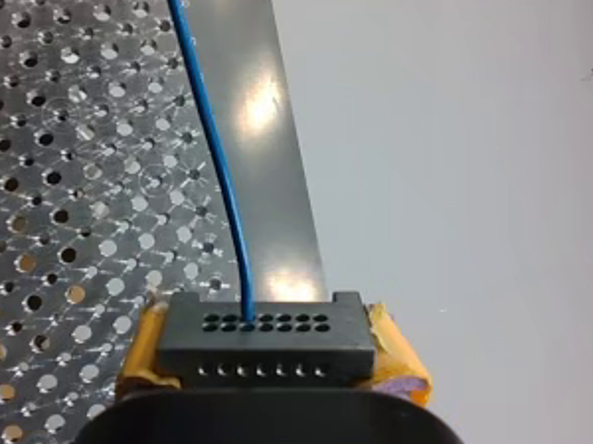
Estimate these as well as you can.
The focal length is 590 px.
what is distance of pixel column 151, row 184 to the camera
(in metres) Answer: 0.306 metres
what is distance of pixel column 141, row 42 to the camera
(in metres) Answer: 0.310 metres
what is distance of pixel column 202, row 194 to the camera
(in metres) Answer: 0.313 metres
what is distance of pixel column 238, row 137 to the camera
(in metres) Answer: 0.322 metres
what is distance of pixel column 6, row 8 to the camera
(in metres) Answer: 0.291 metres
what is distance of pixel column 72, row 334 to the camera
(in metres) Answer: 0.287 metres
